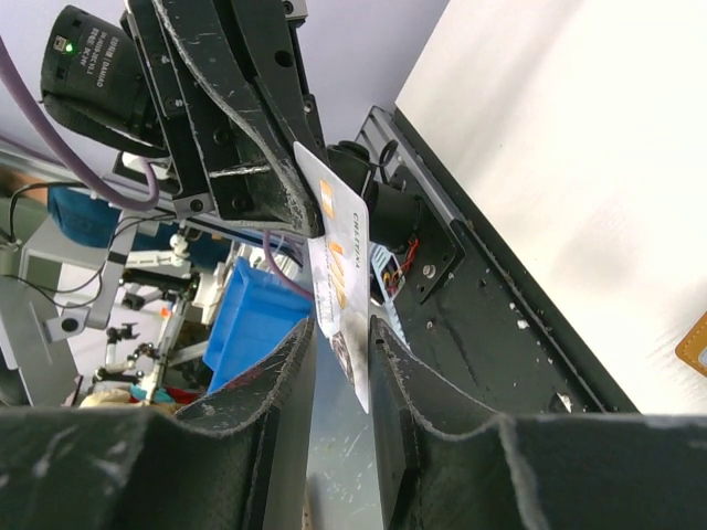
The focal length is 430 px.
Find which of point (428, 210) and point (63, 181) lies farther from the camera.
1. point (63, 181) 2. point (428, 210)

1.

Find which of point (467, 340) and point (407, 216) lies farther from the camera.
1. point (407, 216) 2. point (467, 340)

1.

